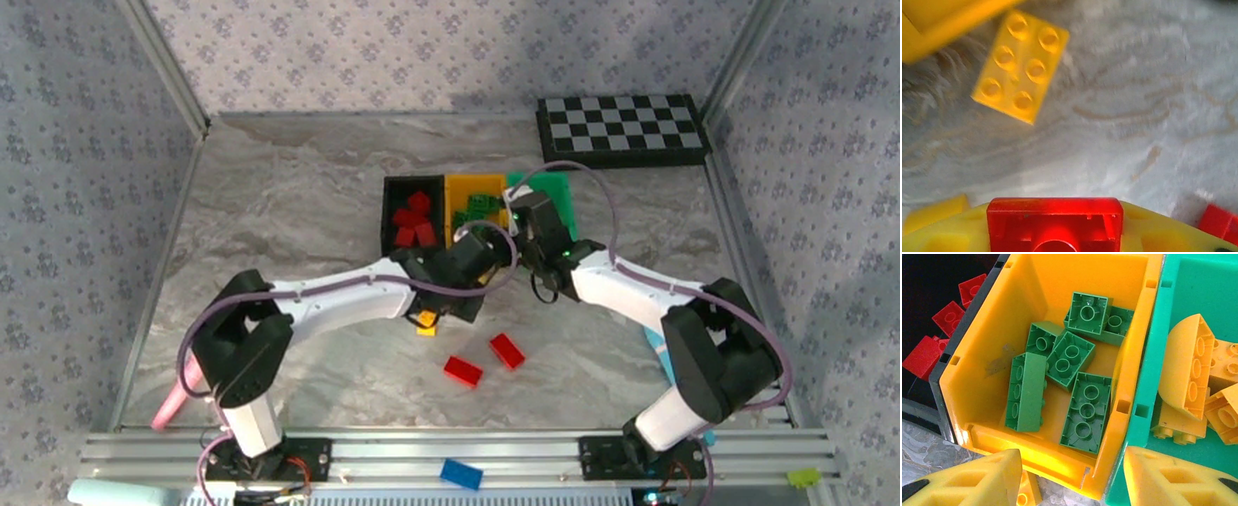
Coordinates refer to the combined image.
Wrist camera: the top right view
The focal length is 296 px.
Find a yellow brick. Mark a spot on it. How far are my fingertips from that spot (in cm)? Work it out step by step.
Where the fingertips would meet: at (1052, 219), depth ≈ 9.3 cm
Yellow brick: at (1021, 66), depth ≈ 14.2 cm
Ahead = object depth - fingertip depth = 14.2 - 9.3 = 4.9 cm
Right of the fingertips ≈ -1.4 cm
Down from the fingertips ≈ -5.5 cm
Total distance = sqrt(ahead^2 + right^2 + down^2) = sqrt(4.9^2 + (-1.4)^2 + (-5.5)^2) = 7.5 cm
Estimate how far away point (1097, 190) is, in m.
0.160
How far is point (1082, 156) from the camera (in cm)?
16.0
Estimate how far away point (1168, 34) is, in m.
0.163
